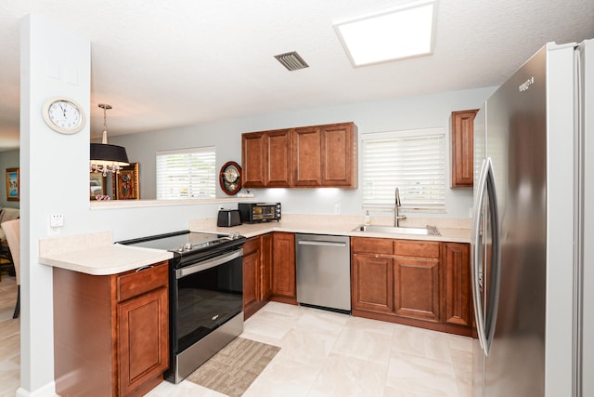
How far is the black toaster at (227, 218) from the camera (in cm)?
342.2
